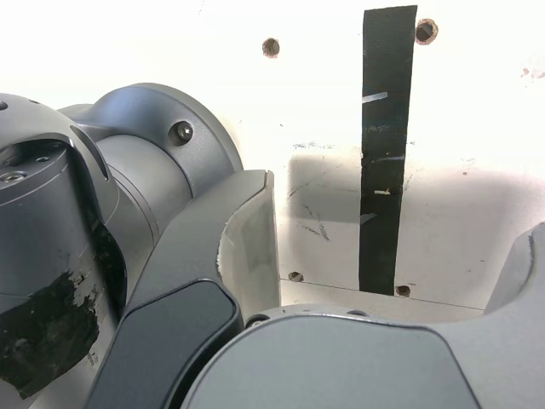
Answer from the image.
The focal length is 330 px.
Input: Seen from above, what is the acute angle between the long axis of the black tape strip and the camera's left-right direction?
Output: roughly 83°
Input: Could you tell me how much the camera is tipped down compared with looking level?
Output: roughly 55°
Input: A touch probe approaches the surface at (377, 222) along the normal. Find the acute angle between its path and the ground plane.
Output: roughly 89°
